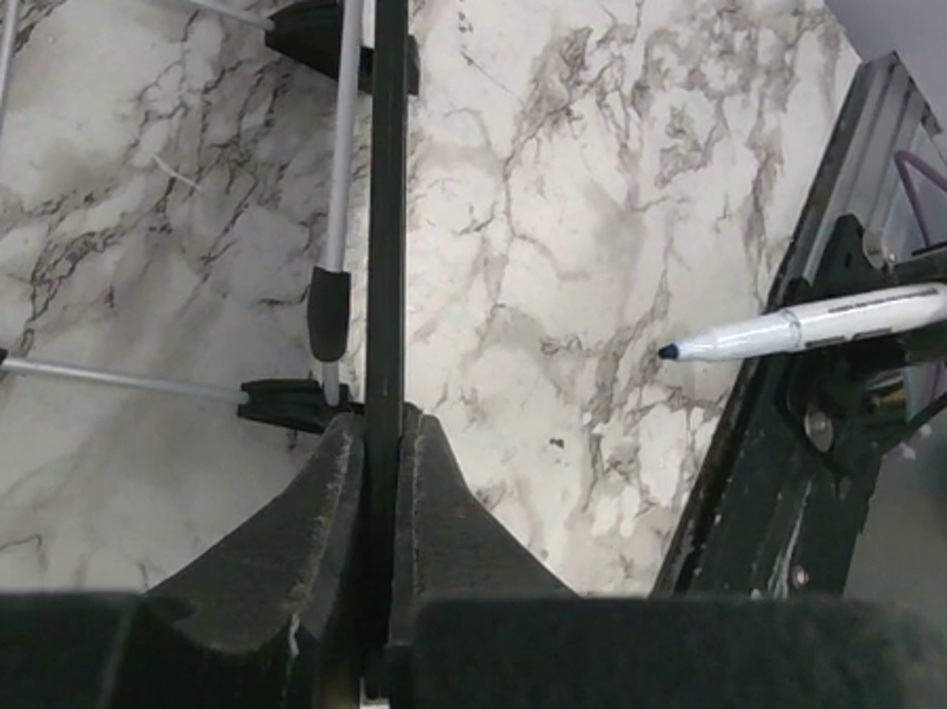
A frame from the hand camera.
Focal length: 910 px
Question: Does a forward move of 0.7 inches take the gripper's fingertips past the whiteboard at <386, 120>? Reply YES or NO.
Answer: NO

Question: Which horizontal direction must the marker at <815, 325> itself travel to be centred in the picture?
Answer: Left

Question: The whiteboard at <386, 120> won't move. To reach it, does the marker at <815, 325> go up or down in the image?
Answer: Up

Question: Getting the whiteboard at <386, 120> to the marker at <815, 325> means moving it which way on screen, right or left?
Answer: Right

